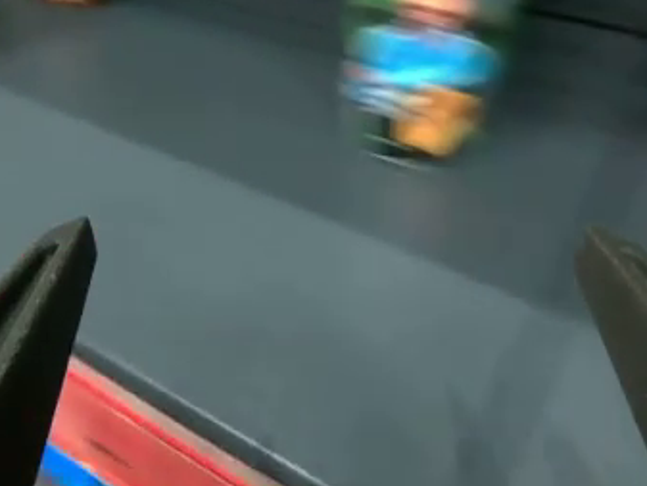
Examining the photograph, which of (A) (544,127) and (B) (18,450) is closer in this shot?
(B) (18,450)

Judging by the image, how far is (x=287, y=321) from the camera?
274 millimetres

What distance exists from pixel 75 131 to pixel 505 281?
0.849 feet

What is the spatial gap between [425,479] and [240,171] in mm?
195

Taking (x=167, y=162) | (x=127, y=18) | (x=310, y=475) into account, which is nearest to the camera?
(x=310, y=475)

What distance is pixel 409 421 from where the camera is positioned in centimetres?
24.1

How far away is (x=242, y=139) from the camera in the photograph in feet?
1.226

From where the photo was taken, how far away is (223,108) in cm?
39.8

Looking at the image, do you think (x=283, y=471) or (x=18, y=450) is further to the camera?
(x=283, y=471)

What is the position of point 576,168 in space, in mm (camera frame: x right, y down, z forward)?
(140, -42, 360)

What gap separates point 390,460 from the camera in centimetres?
22.8

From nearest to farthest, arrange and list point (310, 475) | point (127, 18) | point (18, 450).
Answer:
point (18, 450) < point (310, 475) < point (127, 18)

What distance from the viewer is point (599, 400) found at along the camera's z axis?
0.250m

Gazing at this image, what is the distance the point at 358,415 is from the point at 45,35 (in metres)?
0.379

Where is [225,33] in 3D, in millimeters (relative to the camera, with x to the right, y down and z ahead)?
(-73, -156, 471)

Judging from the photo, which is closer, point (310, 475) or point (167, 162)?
point (310, 475)

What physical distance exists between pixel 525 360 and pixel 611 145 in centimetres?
17.6

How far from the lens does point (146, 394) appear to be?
248 mm

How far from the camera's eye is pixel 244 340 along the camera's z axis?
0.266 m

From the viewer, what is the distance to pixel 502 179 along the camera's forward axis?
351mm

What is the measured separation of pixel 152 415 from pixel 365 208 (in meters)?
0.152

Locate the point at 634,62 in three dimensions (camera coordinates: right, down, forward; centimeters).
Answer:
(17.3, -10.1, 36.3)

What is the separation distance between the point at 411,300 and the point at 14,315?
211mm
